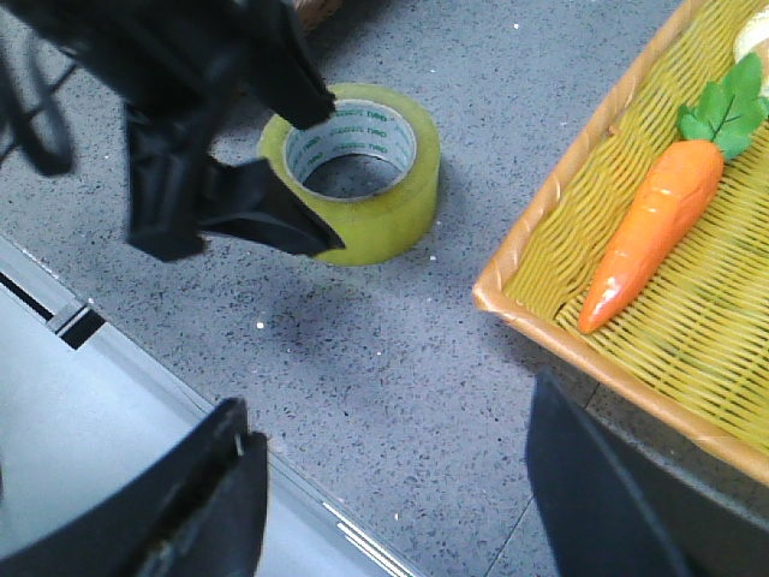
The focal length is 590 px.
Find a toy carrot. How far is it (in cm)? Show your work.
Position in the image: (677, 191)
Edges: (578, 327), (760, 60)
Span in the image = √((760 - 578)² + (327 - 60)²) = 323 px
Actual span ≈ 19.0 cm
Distance = focal length × actual span / span in the image = 590 × 19.0 / 323 = 34.7 cm
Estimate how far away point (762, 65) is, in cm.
37.7
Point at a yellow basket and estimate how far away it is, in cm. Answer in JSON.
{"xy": [685, 354], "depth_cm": 32.2}
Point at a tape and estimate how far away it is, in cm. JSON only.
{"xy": [377, 123], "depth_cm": 38.7}
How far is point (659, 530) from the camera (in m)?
0.068
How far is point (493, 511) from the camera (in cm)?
29.3
